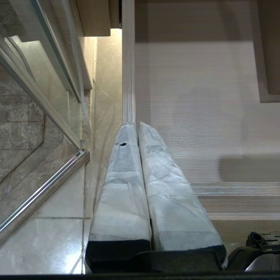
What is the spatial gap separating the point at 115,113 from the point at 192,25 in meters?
0.31

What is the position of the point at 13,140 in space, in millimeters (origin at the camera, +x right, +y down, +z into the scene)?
(-344, 0, 653)

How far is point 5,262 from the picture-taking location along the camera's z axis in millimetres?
599

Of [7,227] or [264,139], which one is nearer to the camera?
[264,139]

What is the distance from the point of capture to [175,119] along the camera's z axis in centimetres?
45.8

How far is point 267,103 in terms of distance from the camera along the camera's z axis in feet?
1.57

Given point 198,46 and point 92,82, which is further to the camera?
point 92,82

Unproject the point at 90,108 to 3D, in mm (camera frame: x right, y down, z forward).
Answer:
(-138, -88, 687)

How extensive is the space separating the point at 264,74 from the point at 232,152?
0.16m

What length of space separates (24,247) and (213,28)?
2.182 feet

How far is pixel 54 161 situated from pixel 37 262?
0.26m

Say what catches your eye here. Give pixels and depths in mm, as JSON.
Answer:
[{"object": "metal rail", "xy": [36, 194], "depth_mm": 613}]

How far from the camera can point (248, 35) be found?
50.1 centimetres

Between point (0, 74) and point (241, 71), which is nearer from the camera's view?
point (241, 71)

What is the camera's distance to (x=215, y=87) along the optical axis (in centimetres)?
47.7

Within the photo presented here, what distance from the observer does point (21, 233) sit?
0.62 metres

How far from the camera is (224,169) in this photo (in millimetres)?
445

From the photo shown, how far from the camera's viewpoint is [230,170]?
0.45 metres
